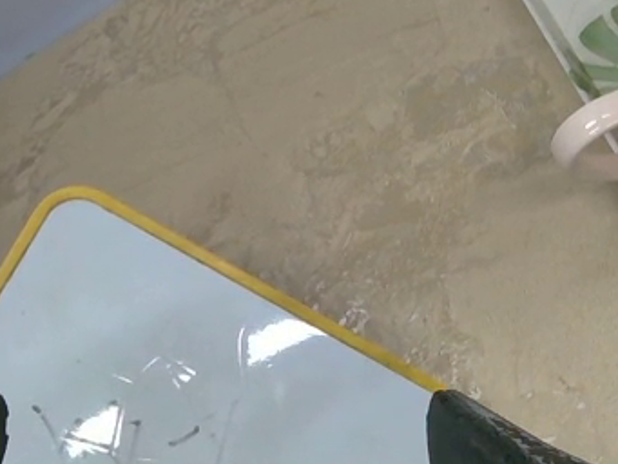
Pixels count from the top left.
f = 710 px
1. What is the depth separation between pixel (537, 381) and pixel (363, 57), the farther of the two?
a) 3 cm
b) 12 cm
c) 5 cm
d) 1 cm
b
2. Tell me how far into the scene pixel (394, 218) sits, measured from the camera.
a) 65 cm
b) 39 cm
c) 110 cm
b
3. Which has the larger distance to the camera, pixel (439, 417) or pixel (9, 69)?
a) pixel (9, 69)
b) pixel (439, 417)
a
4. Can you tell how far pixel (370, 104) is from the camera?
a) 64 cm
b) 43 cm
b
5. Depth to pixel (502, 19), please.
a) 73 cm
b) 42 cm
b
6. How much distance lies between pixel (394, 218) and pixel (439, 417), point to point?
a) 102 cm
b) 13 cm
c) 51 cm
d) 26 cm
d
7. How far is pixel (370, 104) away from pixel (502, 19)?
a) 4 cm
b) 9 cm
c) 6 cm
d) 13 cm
b
